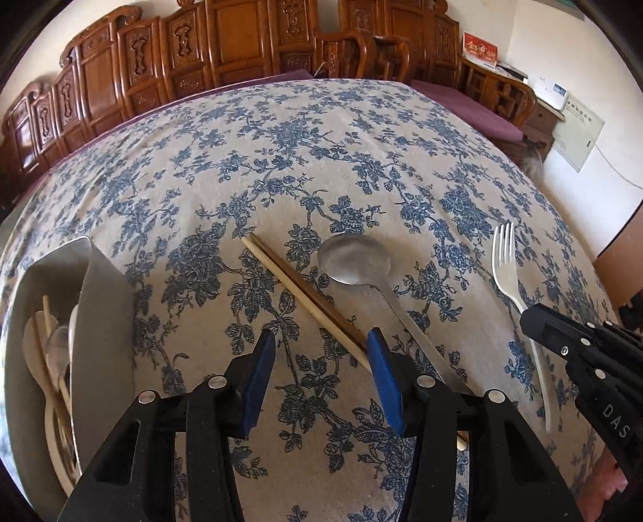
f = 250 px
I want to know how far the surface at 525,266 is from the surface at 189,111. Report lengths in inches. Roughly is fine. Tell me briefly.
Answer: 21 inches or so.
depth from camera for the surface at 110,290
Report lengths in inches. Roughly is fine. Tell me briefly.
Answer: Maybe 4 inches.
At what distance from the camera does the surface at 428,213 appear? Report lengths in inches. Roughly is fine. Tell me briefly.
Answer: Maybe 7 inches.
